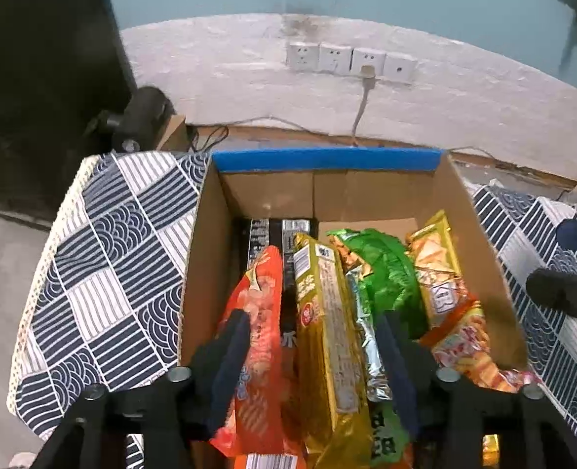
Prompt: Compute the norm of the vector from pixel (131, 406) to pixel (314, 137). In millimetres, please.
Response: Around 945 millimetres.

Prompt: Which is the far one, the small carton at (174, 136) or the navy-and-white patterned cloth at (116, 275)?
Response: Farther: the small carton

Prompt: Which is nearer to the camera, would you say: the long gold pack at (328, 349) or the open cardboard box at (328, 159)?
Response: The nearer one is the long gold pack.

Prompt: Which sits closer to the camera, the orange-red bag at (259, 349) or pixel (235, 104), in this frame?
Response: The orange-red bag at (259, 349) is the nearer one.

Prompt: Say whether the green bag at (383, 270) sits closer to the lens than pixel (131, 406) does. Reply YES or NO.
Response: NO.

